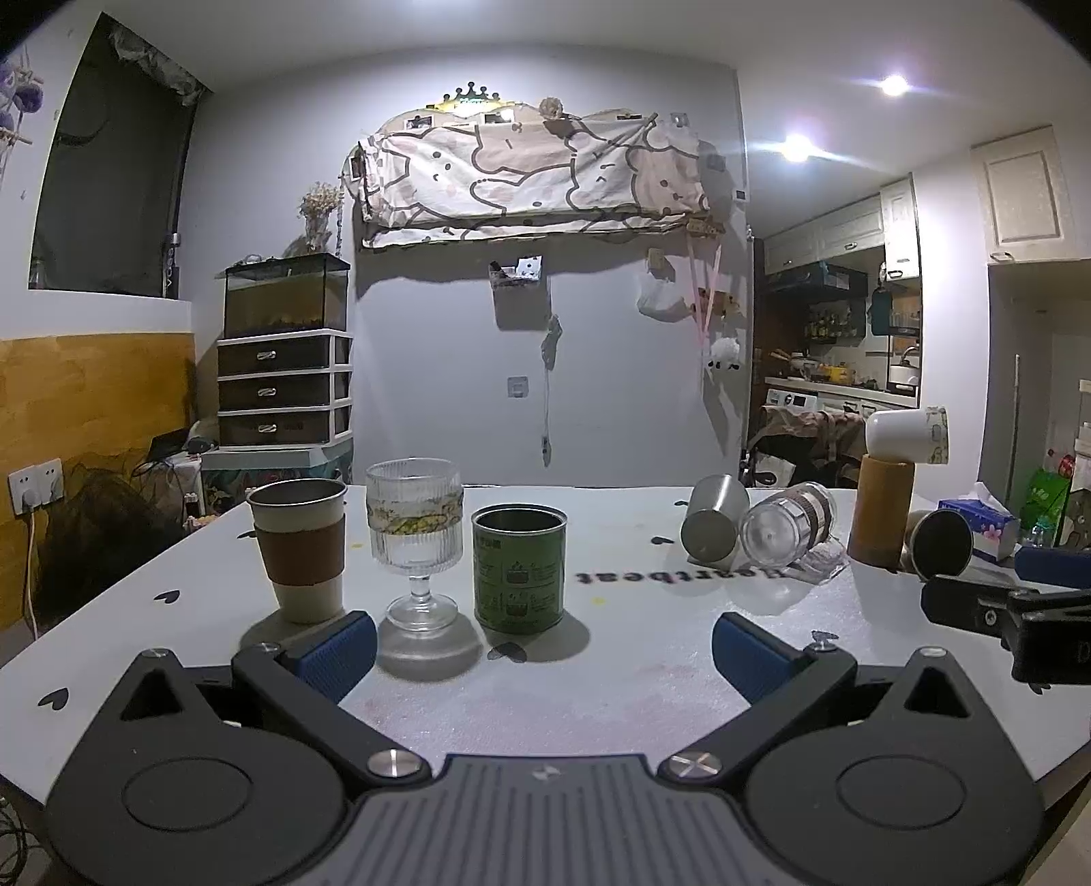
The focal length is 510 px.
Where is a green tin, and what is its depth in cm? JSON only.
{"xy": [517, 540], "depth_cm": 34.9}
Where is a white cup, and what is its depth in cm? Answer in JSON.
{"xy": [899, 435], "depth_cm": 44.0}
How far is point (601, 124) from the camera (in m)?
1.101
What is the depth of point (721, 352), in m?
1.265
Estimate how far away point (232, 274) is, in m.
1.013
